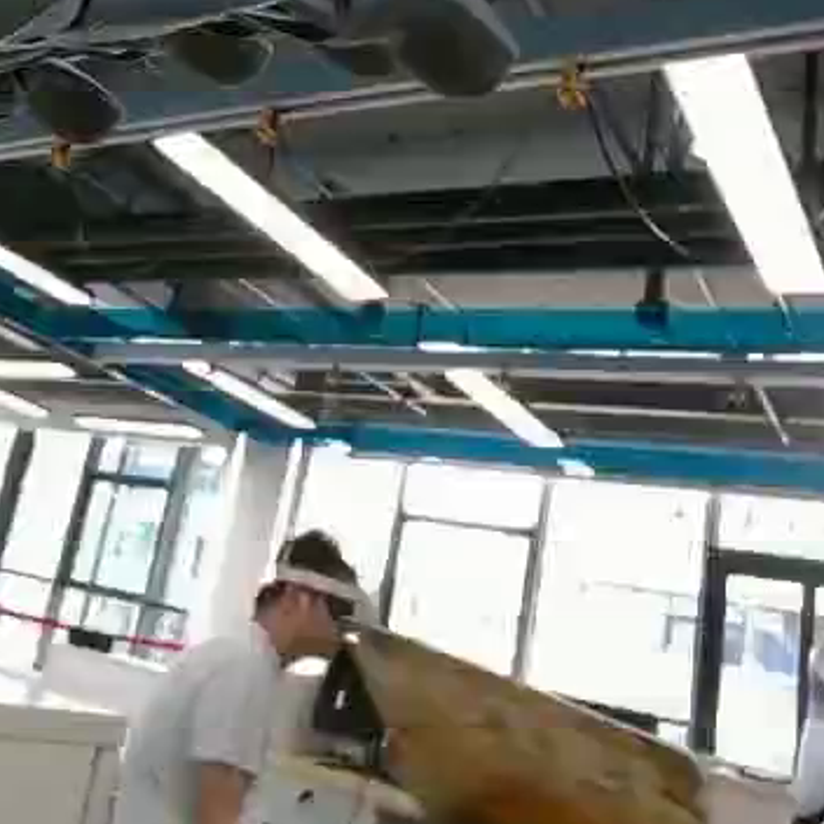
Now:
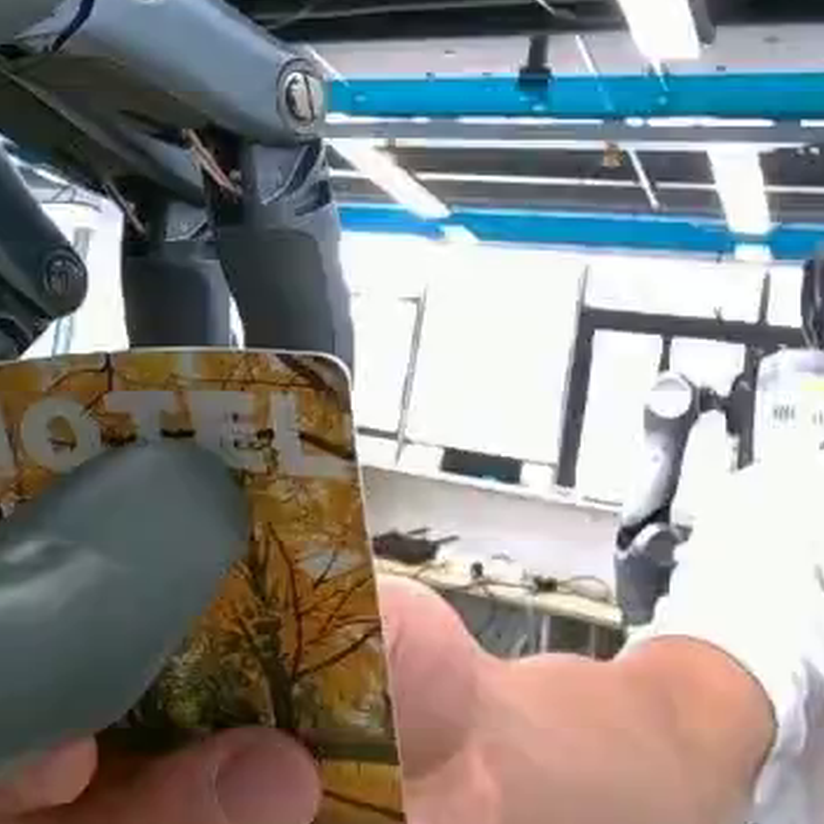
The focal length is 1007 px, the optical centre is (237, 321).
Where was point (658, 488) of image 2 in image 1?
out of view
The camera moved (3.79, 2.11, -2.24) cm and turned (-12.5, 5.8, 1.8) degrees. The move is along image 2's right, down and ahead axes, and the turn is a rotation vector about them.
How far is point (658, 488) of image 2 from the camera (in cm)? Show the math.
Same point in image 1: out of view, so can't triangulate
Depth ~ 174.3 cm
